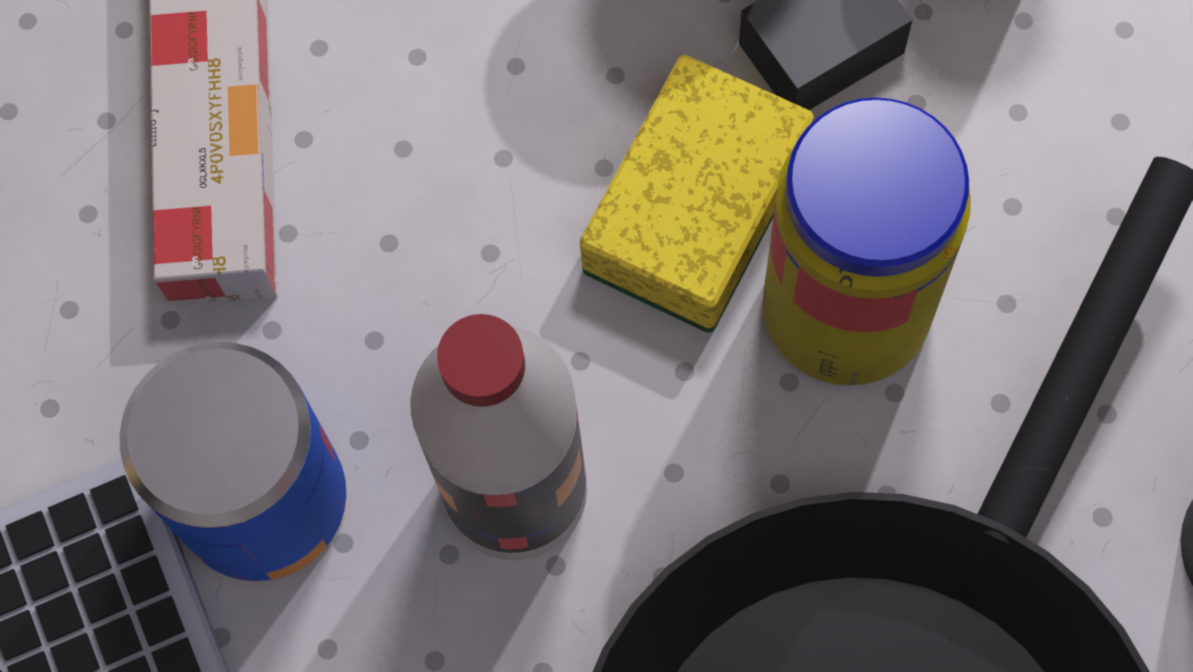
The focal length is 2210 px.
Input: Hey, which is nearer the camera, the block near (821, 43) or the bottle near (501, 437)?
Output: bottle
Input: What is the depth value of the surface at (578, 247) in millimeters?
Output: 983
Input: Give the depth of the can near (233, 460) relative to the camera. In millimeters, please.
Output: 843
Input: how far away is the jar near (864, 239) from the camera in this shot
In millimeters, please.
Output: 820
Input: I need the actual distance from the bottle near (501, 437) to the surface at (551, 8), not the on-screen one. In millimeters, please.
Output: 294
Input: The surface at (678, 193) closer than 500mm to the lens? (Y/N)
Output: N.
